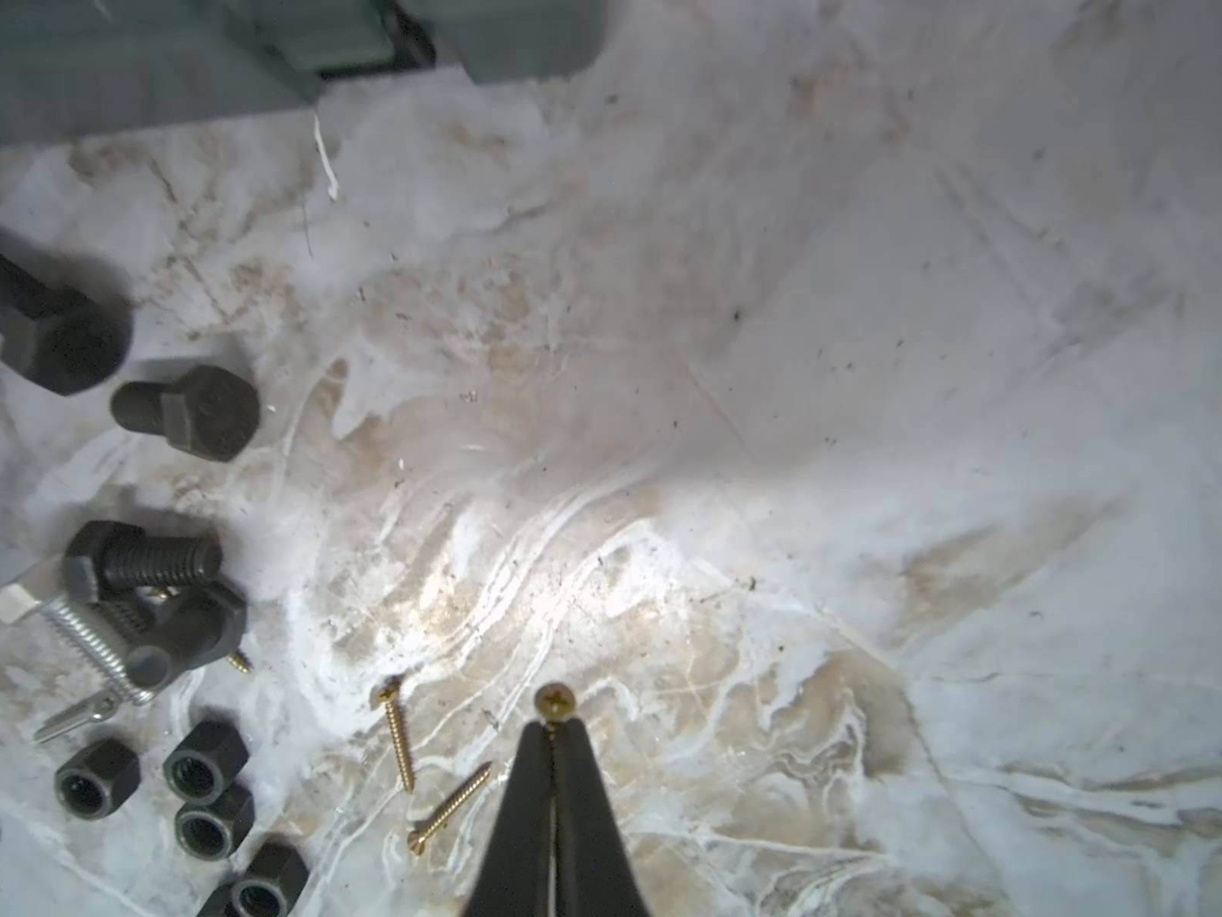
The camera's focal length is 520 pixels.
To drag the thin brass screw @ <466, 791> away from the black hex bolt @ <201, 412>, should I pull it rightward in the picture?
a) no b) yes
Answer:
b) yes
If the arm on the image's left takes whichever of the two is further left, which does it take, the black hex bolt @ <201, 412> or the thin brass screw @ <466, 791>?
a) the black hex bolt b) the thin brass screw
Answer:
a) the black hex bolt
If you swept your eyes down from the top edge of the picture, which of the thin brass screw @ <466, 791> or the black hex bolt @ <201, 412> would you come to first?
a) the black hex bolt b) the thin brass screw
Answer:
a) the black hex bolt
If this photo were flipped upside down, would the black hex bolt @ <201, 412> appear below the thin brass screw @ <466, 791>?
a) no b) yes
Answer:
b) yes
